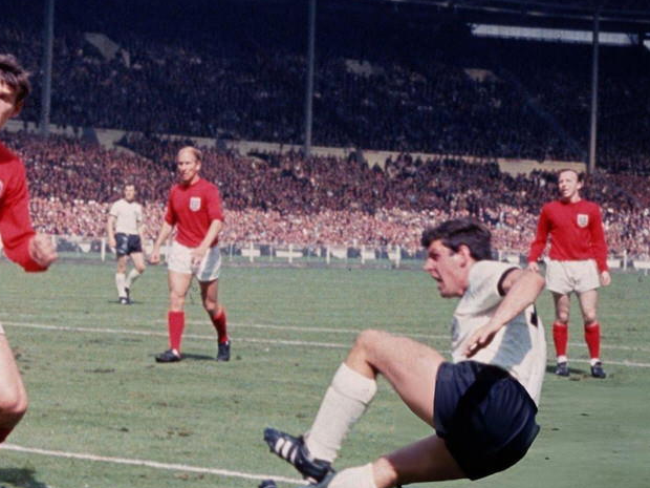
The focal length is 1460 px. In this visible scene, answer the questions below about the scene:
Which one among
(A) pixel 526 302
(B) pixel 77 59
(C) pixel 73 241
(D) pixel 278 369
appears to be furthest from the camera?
(B) pixel 77 59

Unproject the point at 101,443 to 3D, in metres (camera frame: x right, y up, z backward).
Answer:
(-1.45, -1.29, -9.43)

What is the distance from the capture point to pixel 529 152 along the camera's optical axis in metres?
70.7

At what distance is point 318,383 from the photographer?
44.5ft

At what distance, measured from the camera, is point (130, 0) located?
68.5 m

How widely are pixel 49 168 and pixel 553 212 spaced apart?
38939 millimetres

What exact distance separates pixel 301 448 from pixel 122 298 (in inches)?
733

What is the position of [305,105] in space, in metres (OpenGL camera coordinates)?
(-0.90, 6.33, -67.27)

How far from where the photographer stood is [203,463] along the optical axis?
28.8 ft

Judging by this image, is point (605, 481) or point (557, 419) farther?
point (557, 419)

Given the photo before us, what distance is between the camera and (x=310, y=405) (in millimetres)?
11869

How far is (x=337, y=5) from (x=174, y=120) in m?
13.8

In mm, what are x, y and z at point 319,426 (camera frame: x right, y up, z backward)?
(-28, -893, -7149)

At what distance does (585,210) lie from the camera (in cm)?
1633

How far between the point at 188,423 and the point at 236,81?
191ft

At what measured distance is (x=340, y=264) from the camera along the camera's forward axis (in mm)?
50885

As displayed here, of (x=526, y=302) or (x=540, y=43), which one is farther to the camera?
(x=540, y=43)

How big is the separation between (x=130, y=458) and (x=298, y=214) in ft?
160

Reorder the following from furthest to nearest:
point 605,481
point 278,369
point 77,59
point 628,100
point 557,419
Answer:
point 628,100
point 77,59
point 278,369
point 557,419
point 605,481

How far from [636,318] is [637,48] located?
5433 cm

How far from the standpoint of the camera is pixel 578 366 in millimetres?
16425

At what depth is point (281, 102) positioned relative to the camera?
223ft

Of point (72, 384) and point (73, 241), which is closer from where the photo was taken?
point (72, 384)
